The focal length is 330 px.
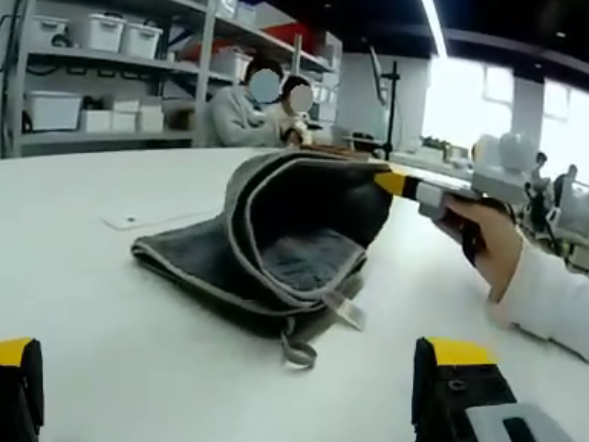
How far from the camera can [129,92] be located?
8.252ft

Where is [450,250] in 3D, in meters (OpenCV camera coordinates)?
(0.268, 0.051, 0.505)

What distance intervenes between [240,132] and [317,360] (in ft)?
5.348

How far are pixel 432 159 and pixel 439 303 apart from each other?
366.1 cm

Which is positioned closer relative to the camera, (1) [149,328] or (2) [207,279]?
(1) [149,328]

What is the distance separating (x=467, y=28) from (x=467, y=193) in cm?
582.4

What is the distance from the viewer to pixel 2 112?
1.536m

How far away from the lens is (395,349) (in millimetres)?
240

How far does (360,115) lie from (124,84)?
15.603ft

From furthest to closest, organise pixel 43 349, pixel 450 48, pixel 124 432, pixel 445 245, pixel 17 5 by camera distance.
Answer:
pixel 450 48 → pixel 17 5 → pixel 445 245 → pixel 43 349 → pixel 124 432

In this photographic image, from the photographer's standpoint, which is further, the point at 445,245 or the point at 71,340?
the point at 445,245

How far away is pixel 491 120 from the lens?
17.801 feet

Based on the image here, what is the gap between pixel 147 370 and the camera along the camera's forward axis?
17.0 centimetres

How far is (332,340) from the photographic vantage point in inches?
9.55

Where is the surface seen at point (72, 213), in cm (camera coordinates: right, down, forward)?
(-30.7, -0.7, 37.6)

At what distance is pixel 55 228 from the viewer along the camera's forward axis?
1.051 ft

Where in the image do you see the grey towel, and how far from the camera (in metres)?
(286,240), 0.330 metres

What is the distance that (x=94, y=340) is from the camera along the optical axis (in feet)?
0.584
